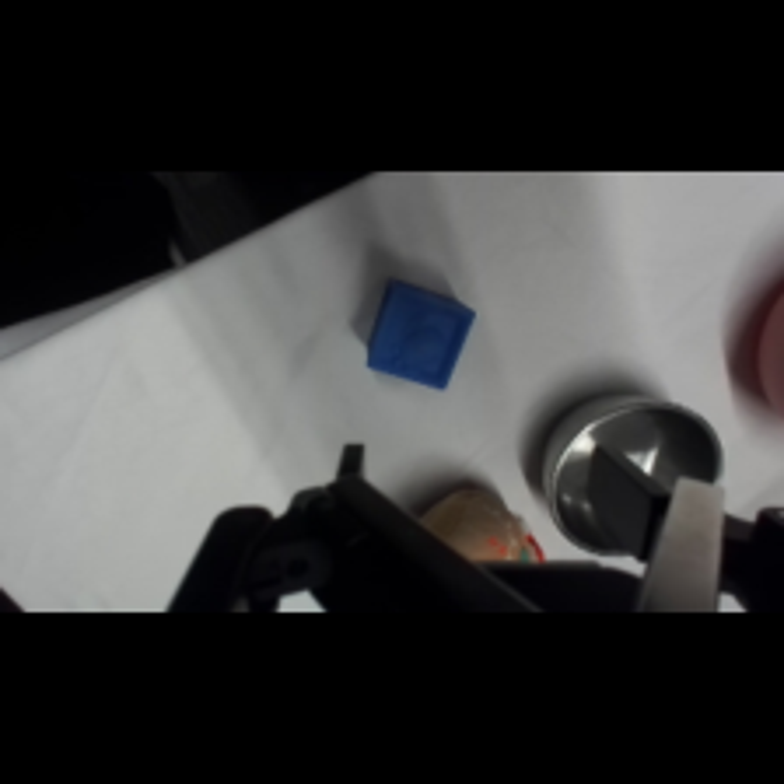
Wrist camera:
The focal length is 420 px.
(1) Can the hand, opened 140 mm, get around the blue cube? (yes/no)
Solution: Yes
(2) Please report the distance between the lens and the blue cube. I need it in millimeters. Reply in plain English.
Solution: 271 mm from the camera.
